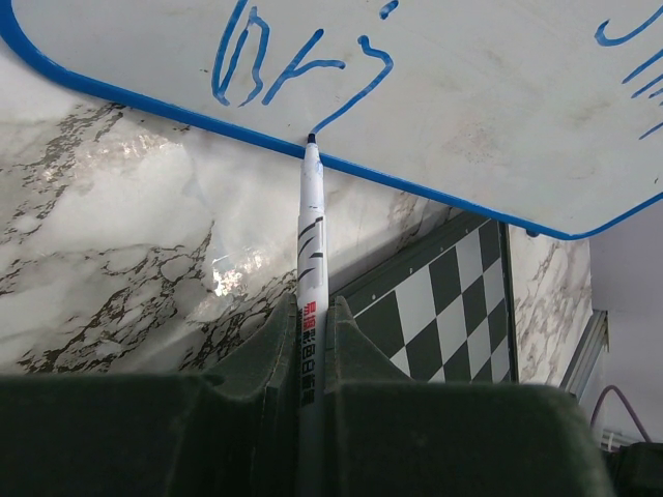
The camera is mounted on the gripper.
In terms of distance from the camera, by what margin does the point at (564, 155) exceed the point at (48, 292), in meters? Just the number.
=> 0.049
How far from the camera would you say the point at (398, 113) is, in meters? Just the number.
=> 0.139
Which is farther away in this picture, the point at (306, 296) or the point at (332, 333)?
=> point at (306, 296)
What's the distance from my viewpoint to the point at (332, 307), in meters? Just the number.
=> 0.120
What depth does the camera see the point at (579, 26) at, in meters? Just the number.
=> 0.119
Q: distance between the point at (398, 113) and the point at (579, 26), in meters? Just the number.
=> 0.058
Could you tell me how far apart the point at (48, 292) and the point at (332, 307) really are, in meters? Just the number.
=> 0.087
